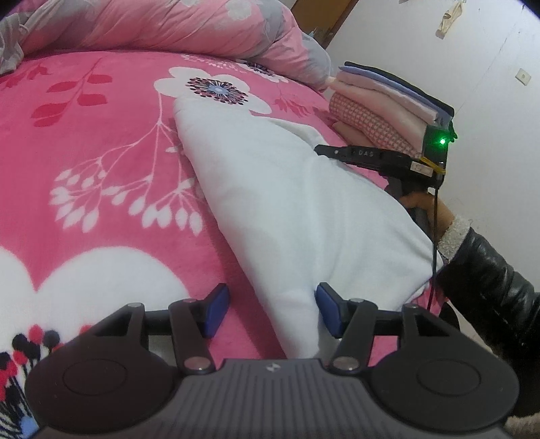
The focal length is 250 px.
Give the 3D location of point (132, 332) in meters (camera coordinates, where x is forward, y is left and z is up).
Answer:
(0.070, 0.046, -0.034)

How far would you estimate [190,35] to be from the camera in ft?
1.56

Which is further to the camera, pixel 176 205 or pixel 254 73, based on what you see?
pixel 254 73

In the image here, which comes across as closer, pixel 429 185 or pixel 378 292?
pixel 378 292

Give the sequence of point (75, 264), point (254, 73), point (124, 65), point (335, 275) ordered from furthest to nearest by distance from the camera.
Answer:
point (254, 73) > point (124, 65) > point (335, 275) > point (75, 264)

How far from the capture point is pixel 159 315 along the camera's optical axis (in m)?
0.09

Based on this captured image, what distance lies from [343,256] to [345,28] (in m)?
2.29

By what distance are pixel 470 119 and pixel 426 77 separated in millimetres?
406

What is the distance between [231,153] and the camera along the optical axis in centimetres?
19.9

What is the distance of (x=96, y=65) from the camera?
308 millimetres

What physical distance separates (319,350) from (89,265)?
0.14 metres

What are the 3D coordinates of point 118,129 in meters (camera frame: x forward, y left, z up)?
(0.224, 0.169, 0.112)

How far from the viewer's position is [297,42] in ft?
2.52

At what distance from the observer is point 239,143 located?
0.21 m

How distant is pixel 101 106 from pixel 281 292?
0.32 meters

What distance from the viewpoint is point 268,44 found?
0.70 metres

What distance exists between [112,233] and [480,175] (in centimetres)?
154.6

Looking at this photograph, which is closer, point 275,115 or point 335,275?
point 335,275

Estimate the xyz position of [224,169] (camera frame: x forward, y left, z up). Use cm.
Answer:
(18.7, 3.6, 4.7)

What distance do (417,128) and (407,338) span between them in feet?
1.71

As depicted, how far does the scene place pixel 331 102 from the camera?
2.003 feet

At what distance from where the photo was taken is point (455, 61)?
953 millimetres

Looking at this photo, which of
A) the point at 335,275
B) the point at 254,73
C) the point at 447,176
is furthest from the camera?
the point at 447,176
